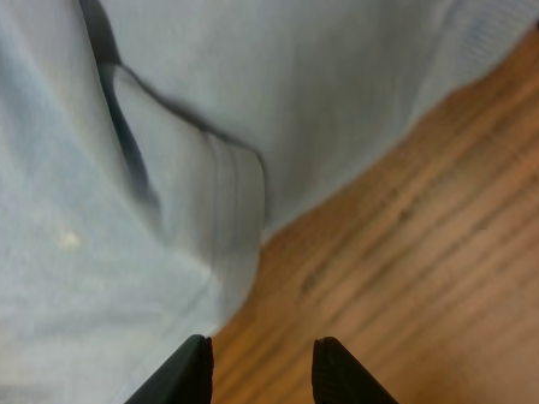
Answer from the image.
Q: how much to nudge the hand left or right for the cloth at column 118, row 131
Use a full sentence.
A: Measured sideways from the fingers, the position of the cloth at column 118, row 131 is 48 mm left.
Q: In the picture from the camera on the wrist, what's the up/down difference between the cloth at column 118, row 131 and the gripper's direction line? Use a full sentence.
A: The up/down move of the end effector in its own frame that lines it up with the cloth at column 118, row 131 is 42 mm up.
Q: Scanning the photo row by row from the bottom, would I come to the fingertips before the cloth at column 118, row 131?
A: Yes.
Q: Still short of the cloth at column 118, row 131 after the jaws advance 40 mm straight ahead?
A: Yes.
